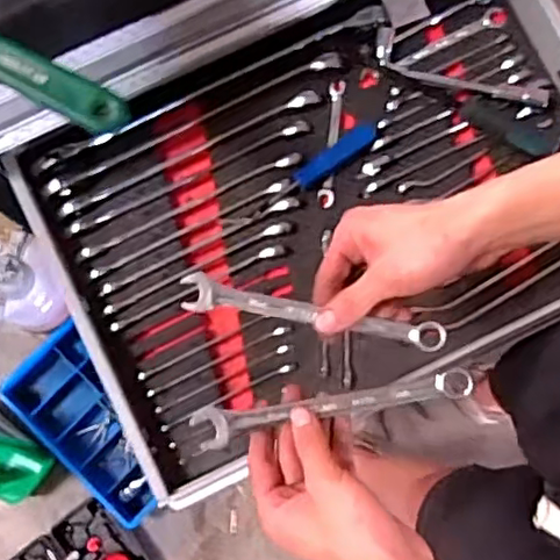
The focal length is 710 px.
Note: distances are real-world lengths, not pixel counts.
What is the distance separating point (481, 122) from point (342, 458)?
454mm

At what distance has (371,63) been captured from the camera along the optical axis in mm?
808

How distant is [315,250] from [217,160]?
14.8 centimetres

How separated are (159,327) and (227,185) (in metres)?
0.17

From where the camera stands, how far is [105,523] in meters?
1.42

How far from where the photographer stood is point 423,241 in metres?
0.46

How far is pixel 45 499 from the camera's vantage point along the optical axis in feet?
4.71

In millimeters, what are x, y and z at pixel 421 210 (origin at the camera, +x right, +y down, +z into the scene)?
(91, -45, 473)

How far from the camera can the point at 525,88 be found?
80.1cm

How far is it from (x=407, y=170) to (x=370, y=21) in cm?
17.5

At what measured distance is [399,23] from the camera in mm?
839

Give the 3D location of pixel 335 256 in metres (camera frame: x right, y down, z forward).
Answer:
(0.038, -0.017, 0.505)

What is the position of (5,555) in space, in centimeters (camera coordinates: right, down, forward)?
(-56.7, 56.8, 142.1)

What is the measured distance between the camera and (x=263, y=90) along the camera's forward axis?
792 mm

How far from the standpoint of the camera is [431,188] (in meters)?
0.80

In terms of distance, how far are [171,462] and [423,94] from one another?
19.29 inches

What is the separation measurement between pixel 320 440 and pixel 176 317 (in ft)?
1.06

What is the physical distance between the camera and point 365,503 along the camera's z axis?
43.8 centimetres
